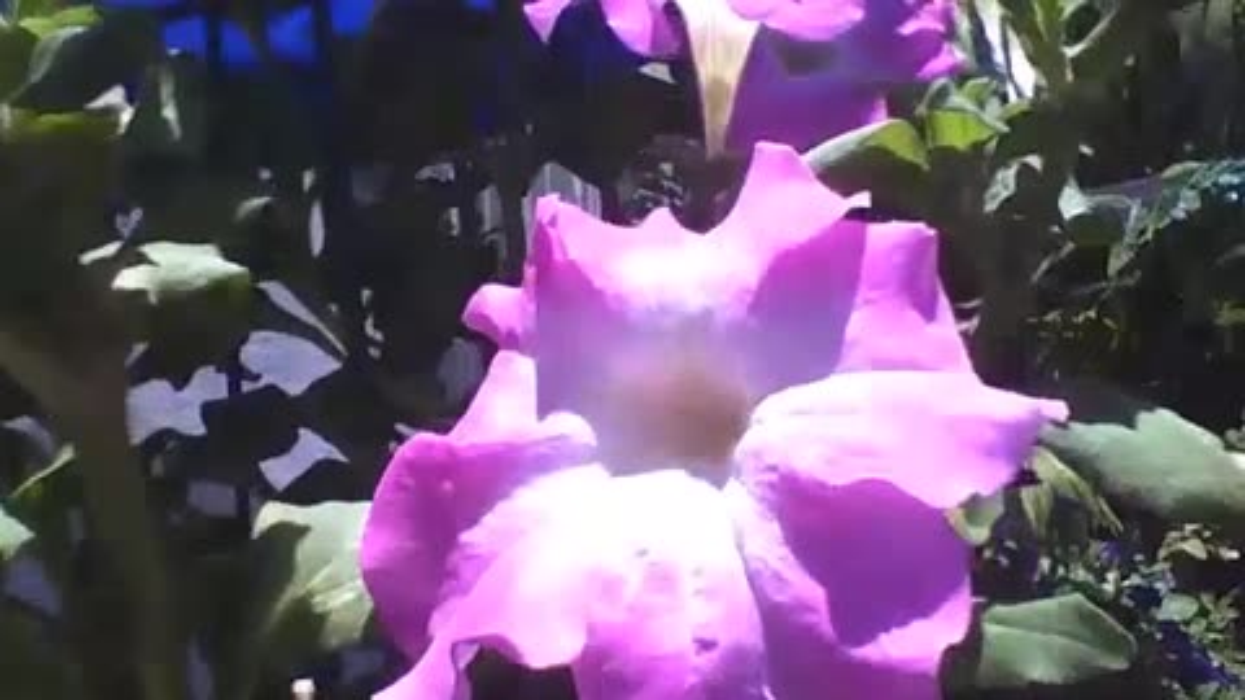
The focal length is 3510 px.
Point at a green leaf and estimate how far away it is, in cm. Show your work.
Pixel: (1041, 646)
Edges: (950, 657), (1129, 636)
Apparent size = √((1129 − 950)² + (657 − 636)²) = 180 px
Real size ≈ 2.1 cm
Distance = focal length × real size ÷ apparent size = 3510 × 2.1 ÷ 180 = 41.0 cm
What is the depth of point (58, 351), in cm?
39.6
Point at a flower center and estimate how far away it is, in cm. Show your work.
Pixel: (675, 416)
Edges: (605, 418), (750, 410)
Apparent size = √((750 − 605)² + (418 − 410)²) = 145 px
Real size ≈ 1.6 cm
Distance = focal length × real size ÷ apparent size = 3510 × 1.6 ÷ 145 = 38.7 cm
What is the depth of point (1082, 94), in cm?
44.1
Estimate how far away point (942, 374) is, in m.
0.361
